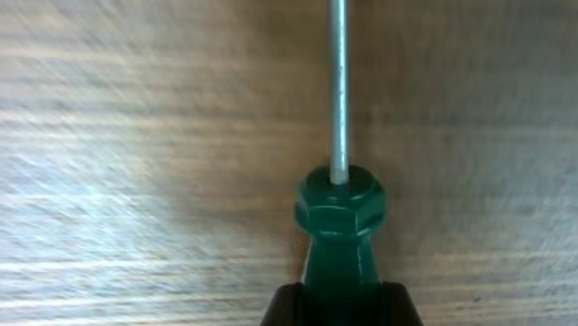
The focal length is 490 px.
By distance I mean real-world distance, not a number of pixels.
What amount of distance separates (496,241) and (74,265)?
8.8 cm

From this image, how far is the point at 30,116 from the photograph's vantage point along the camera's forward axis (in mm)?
89

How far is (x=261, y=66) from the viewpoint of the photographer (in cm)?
8.6

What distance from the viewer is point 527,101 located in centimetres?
9.0

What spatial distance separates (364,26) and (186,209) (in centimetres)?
4.9

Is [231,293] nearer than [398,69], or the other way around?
[398,69]

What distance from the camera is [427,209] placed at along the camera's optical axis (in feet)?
0.329

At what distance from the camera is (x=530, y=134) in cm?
9.3

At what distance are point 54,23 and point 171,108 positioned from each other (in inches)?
0.89

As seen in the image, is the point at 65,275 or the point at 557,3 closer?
the point at 557,3

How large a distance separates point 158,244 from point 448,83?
0.213 ft

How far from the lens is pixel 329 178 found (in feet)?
0.293

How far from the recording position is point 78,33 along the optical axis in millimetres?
83

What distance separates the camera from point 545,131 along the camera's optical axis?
9.3 centimetres

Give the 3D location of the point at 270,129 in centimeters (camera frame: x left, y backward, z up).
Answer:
(0.3, -9.1, 0.6)

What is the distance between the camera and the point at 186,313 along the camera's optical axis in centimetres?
11.0

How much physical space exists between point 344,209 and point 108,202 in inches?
1.79

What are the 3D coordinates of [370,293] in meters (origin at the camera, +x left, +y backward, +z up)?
(-0.014, -0.086, -0.023)

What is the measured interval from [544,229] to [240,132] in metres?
0.070

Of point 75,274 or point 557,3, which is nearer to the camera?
point 557,3

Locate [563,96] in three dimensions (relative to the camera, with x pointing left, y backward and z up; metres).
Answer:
(-0.054, -0.090, 0.013)
